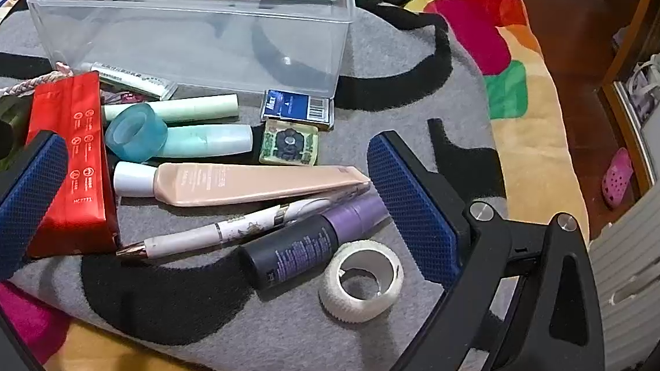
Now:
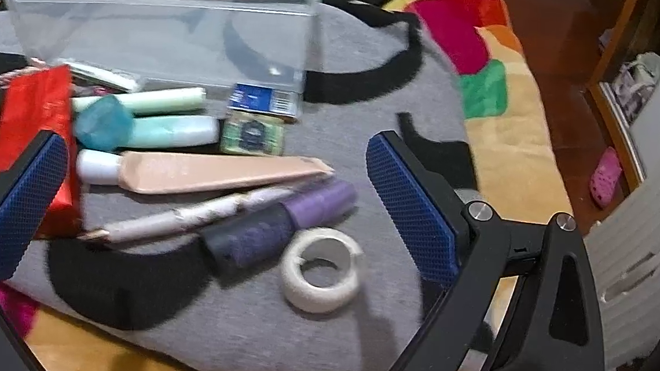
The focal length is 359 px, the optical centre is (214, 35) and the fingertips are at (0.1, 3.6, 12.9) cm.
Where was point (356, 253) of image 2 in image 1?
[396, 264]
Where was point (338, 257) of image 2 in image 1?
[376, 267]
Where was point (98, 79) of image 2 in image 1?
[126, 85]
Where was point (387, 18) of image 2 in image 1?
[415, 21]
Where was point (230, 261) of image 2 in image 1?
[272, 275]
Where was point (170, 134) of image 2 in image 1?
[204, 144]
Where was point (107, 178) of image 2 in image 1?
[142, 190]
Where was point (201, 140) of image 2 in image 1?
[236, 150]
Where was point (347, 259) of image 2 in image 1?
[386, 270]
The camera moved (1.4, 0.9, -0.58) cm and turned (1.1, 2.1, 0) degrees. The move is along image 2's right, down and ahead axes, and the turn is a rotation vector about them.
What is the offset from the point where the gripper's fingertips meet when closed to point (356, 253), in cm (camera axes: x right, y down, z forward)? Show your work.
Match in image 1: (396, 264)
Lens distortion: too large to triangulate
Depth by eye: about 12.8 cm
Right of the camera: about 6.3 cm
Down from the camera: about 9.6 cm
Offset = (right, down, depth) - fingertips = (6.3, 9.6, 12.8) - (0.1, 3.6, 12.9) = (6.2, 6.0, -0.1) cm
If I closed now, would that point be between the fingertips? no
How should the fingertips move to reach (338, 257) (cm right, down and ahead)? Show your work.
Match in image 1: (376, 267)
Lens distortion: too large to triangulate
Depth by eye: about 13.9 cm
Right of the camera: about 5.9 cm
Down from the camera: about 10.5 cm
Offset = (right, down, depth) - fingertips = (5.9, 10.5, 13.9) - (0.1, 3.6, 12.9) = (5.8, 6.9, 1.0) cm
If I closed now, would that point be between the fingertips? no
